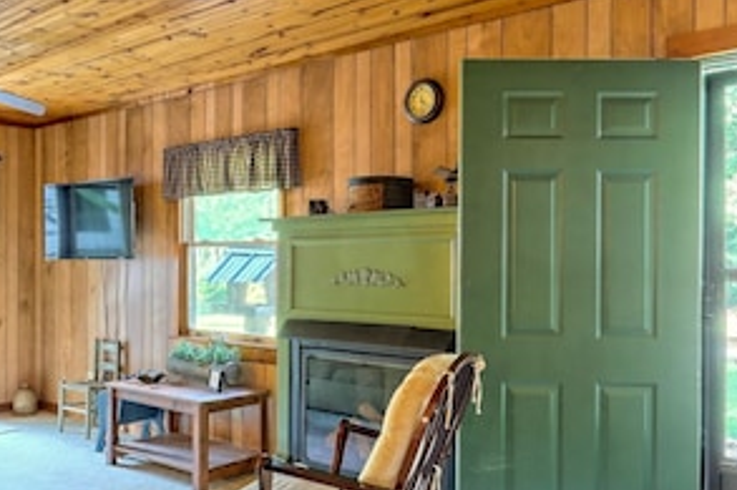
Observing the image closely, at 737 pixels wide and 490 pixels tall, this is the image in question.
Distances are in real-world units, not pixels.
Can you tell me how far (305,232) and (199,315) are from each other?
137cm

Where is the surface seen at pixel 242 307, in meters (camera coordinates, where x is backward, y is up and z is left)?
(-4.74, -0.42, 0.86)

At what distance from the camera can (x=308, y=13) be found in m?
3.58

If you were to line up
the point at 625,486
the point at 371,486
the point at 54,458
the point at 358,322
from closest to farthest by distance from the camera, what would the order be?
the point at 371,486
the point at 625,486
the point at 358,322
the point at 54,458

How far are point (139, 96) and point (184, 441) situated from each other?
2489 mm

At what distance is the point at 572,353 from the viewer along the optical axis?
119 inches

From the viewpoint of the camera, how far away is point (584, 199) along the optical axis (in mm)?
3040

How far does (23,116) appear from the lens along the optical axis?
5.65 meters

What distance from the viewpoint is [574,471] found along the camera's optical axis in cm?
302

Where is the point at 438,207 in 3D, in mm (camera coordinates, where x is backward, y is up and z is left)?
(-3559, 178, -314)

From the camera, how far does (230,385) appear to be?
14.7 ft

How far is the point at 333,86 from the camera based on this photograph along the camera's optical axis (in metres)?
4.27

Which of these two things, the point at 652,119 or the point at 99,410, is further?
the point at 99,410

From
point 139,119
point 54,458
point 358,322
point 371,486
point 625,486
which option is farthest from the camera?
point 139,119

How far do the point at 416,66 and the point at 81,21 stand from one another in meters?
1.76

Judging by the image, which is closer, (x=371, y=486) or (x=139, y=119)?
(x=371, y=486)

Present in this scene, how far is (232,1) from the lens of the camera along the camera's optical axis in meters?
3.38

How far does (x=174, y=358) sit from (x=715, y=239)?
10.5 ft

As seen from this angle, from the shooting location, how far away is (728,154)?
10.5 feet

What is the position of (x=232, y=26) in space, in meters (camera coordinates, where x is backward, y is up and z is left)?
(-3.74, 1.14, 0.73)

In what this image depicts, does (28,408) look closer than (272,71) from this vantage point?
No

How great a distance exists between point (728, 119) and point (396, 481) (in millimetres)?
2080

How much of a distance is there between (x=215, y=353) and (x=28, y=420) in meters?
2.14
